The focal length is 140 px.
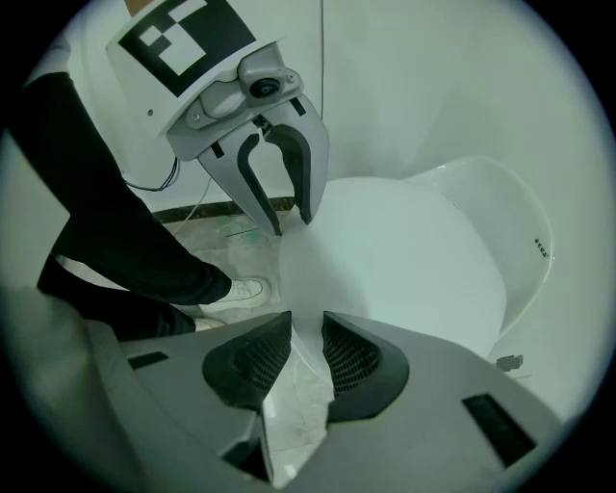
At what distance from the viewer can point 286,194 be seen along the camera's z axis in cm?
69.9

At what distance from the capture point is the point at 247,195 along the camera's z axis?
0.342 ft

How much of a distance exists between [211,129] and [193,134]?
0.013 metres

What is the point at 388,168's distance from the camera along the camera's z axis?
2.231 feet

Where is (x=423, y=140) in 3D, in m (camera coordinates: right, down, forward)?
(0.593, -0.534, 0.543)

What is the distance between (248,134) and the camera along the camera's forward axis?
0.082 metres

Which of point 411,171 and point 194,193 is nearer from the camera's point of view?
point 194,193

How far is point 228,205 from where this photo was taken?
2.092ft

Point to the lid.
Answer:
[405, 259]

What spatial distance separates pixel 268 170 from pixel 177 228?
54.4 cm

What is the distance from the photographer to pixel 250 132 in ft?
0.269

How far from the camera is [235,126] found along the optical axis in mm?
74

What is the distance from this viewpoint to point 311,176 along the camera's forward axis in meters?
0.113

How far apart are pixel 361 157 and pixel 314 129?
0.649 m

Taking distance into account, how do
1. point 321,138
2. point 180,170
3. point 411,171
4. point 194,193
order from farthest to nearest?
1. point 411,171
2. point 194,193
3. point 180,170
4. point 321,138

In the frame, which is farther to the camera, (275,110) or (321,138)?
(321,138)

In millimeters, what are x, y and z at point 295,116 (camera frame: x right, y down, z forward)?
(-10, -88, 83)

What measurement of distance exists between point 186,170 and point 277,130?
2.048ft
